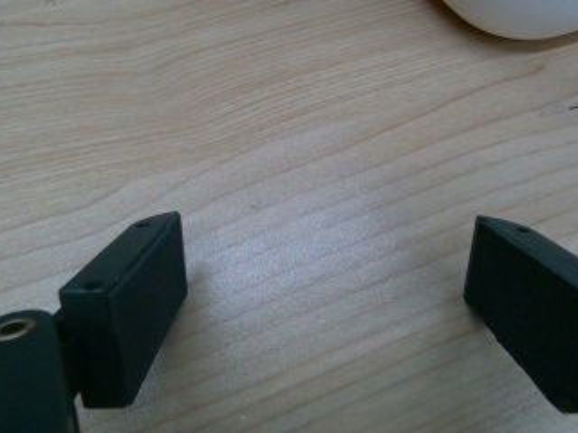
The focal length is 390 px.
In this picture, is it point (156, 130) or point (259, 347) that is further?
point (156, 130)

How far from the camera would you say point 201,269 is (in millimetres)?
108

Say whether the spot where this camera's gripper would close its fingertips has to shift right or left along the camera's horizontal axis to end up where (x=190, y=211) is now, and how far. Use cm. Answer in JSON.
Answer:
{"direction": "left", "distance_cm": 3.9}

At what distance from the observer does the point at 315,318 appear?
10.1cm

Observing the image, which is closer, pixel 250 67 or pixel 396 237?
pixel 396 237

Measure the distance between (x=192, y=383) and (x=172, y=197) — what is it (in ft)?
0.175

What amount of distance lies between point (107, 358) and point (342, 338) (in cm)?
5.7

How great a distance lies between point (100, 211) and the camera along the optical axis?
11.6 cm

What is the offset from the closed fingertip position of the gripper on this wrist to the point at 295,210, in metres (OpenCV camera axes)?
(-0.008, -0.009, 0.003)

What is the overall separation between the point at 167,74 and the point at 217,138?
36mm

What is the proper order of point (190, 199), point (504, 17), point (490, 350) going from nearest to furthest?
point (490, 350) < point (190, 199) < point (504, 17)

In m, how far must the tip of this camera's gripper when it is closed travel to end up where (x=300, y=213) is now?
0.011

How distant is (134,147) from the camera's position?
0.417ft

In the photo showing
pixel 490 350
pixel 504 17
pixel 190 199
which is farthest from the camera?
pixel 504 17

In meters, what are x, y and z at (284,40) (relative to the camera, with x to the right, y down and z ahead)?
(-0.002, -0.068, 0.151)

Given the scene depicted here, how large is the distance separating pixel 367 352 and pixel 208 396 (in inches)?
1.57

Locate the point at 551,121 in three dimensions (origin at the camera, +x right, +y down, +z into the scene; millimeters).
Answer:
(90, -32, 133)

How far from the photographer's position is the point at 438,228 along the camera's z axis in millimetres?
114

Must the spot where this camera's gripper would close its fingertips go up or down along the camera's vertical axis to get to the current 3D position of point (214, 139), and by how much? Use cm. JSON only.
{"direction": "up", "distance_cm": 3.3}

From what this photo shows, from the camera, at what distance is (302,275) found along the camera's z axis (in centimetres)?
10.7

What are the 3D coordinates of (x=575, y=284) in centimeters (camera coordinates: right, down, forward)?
(4.6, 1.1, 6.2)

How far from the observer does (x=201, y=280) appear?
106 mm

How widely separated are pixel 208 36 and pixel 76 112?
5.7cm

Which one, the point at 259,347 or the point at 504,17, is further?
the point at 504,17

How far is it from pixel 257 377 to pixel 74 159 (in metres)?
0.089

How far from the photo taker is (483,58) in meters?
0.148

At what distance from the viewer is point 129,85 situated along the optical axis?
0.459ft
